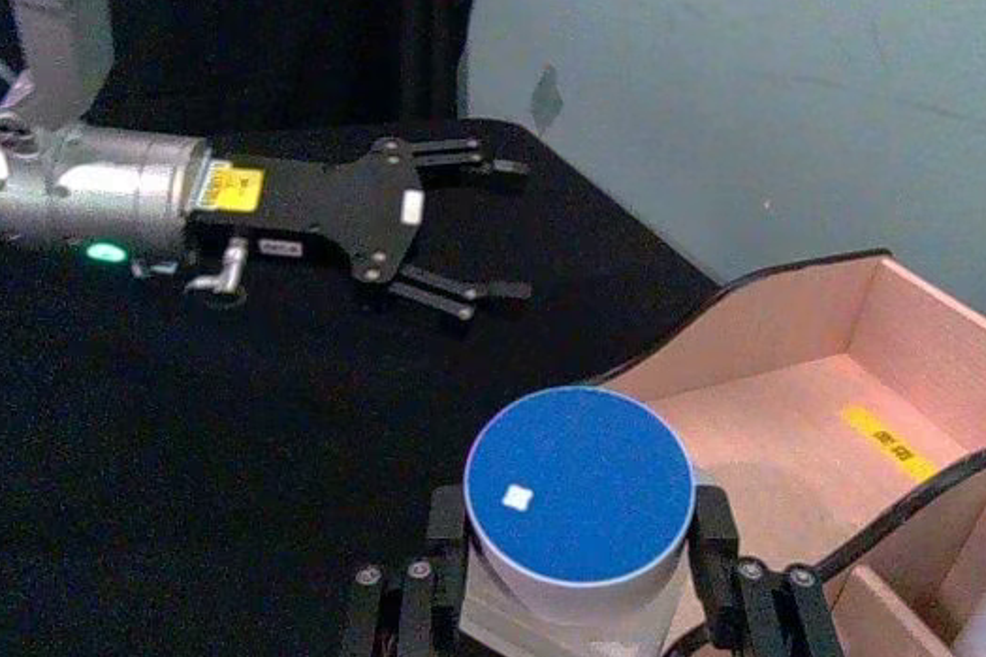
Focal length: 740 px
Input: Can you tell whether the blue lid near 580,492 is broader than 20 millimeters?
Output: Yes.
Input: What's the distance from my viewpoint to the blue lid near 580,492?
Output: 150 millimeters.
